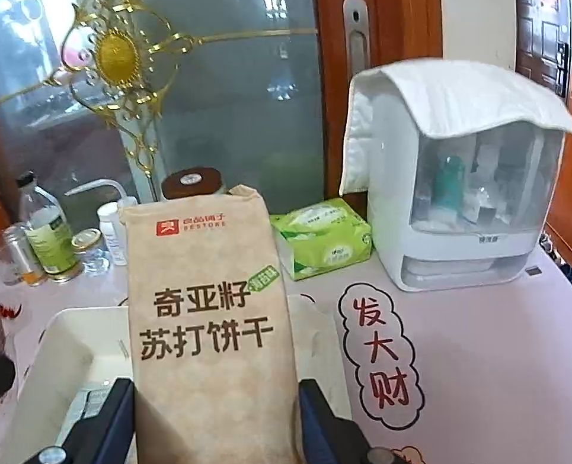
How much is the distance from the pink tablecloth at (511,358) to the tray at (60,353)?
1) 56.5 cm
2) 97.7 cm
1
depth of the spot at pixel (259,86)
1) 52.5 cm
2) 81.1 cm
1
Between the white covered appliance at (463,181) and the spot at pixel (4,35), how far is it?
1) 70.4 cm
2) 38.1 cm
1
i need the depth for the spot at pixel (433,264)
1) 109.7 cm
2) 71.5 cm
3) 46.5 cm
3
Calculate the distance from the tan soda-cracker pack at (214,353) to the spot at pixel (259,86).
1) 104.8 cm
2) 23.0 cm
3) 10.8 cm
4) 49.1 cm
4
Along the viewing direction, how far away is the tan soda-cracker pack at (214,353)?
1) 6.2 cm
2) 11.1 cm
2
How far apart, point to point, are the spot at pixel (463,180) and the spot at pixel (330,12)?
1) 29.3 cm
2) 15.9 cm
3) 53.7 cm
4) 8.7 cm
1
